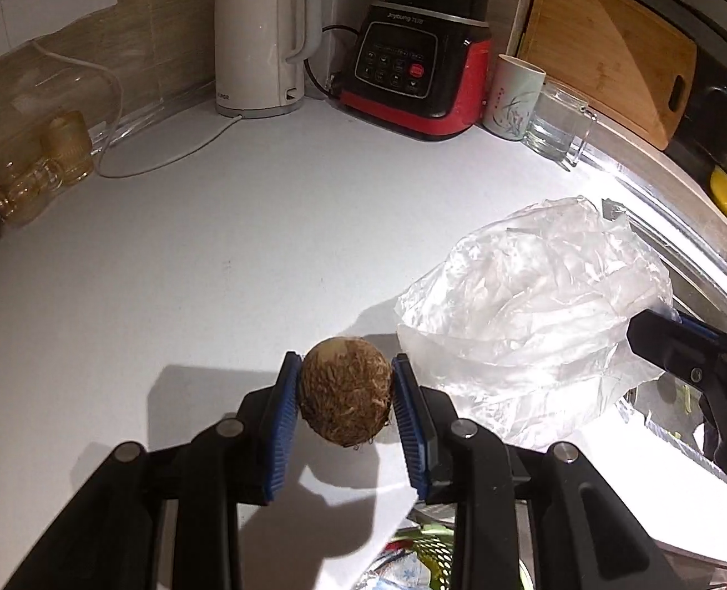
State how much farther from the camera the spot at pixel (85,180) is than the spot at pixel (175,386). In centimeters, please. Roughly is fine.
Answer: 13 centimetres.
Quick one: the spot at pixel (385,416) nearer the lens than the spot at pixel (314,300)?
Answer: Yes.
Tell me the distance from the viewpoint to the spot at pixel (210,34). In centimeters, please. Roughly is fine.
Answer: 43 centimetres.
